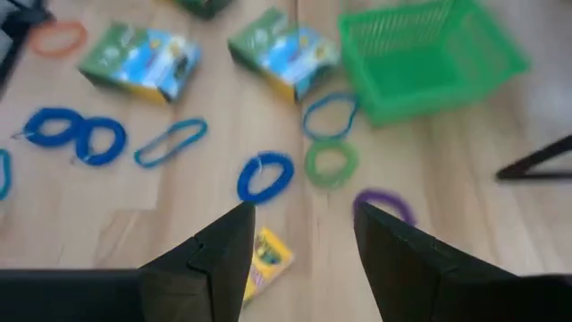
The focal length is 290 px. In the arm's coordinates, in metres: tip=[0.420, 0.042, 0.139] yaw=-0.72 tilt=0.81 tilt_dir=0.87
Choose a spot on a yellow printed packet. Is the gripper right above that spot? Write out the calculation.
Yellow printed packet: pixel (273, 258)
Going straight down, the gripper lands at: (300, 262)
Gap right in the image ≈ -0.022 m
Gap up in the image ≈ 0.001 m
Image right, in the arm's axes = (cos(yaw), sin(yaw)) = (cos(-0.72), sin(-0.72)) = (0.752, -0.659)
Image up, in the arm's axes = (-sin(yaw), cos(yaw)) = (0.659, 0.752)
Move = gap right · image right + gap up · image up = -0.022 · (0.752, -0.659) + 0.001 · (0.659, 0.752) = (-0.016, 0.015) m
Goal = tip + move = (0.420, 0.042) + (-0.016, 0.015) = (0.404, 0.057) m
Distance to move = √((-0.016)² + 0.015²) = 0.022 m
Lined up (within 0.02 m)? 0.022 ≥ 0.02, so no
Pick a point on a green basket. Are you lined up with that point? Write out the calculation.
Green basket: pixel (430, 54)
Going straight down, the gripper lands at: (300, 262)
Gap right in the image ≈ 0.159 m
Gap up in the image ≈ 0.235 m
Image right, in the arm's axes = (cos(yaw), sin(yaw)) = (cos(-0.72), sin(-0.72)) = (0.752, -0.659)
Image up, in the arm's axes = (-sin(yaw), cos(yaw)) = (0.659, 0.752)
Move = gap right · image right + gap up · image up = 0.159 · (0.752, -0.659) + 0.235 · (0.659, 0.752) = (0.274, 0.072) m
Goal = tip + move = (0.420, 0.042) + (0.274, 0.072) = (0.694, 0.114) m
Distance to move = √(0.274² + 0.072²) = 0.283 m
Lined up (within 0.02 m)? 0.283 ≥ 0.02, so no
